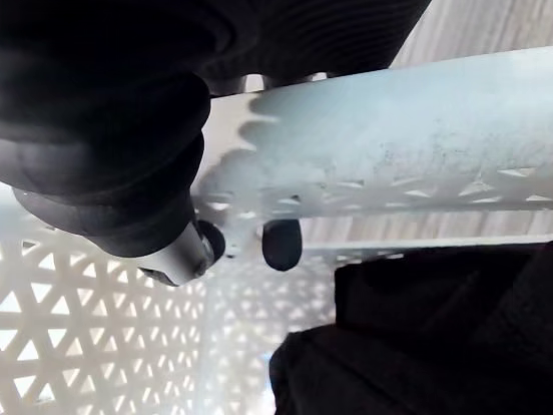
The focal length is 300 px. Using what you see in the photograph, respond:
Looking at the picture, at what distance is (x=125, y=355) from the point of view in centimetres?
16.5

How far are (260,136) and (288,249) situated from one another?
0.165ft

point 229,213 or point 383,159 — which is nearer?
point 383,159

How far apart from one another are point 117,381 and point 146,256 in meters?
0.126

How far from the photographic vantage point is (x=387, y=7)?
0.220 ft

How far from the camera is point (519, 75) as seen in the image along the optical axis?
61 millimetres

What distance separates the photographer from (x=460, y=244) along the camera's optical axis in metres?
0.152

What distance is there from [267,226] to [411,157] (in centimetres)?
5.8

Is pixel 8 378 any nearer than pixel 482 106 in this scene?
No

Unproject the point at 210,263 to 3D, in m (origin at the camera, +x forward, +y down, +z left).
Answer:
(0.109, 0.020, 0.024)

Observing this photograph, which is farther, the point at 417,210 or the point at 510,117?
the point at 417,210

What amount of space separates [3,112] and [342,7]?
61 mm

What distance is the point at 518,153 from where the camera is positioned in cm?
7.0

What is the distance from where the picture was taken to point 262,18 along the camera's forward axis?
0.056 m

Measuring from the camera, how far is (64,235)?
118 millimetres

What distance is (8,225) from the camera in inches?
3.72

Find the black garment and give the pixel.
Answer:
(448, 358)

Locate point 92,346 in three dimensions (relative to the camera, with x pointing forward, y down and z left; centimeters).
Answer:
(14.5, 6.7, 8.9)
